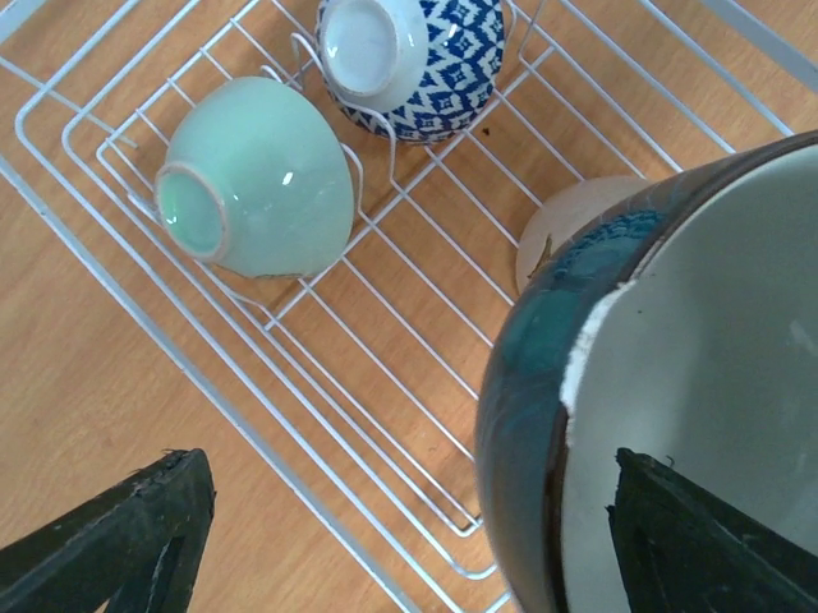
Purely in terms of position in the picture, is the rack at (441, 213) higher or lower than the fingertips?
Higher.
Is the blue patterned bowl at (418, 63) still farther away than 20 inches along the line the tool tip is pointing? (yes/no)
No.
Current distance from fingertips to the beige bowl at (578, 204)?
9.3 inches.
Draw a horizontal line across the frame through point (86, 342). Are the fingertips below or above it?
Below.
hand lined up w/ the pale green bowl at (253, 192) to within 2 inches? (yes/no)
No.
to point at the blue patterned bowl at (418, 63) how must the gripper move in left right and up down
0.1 inches to the right and 2.8 inches up.
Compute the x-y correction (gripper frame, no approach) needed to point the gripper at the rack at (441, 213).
0.8 inches to the right and 0.9 inches down.
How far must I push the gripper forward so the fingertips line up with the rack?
10.6 inches.
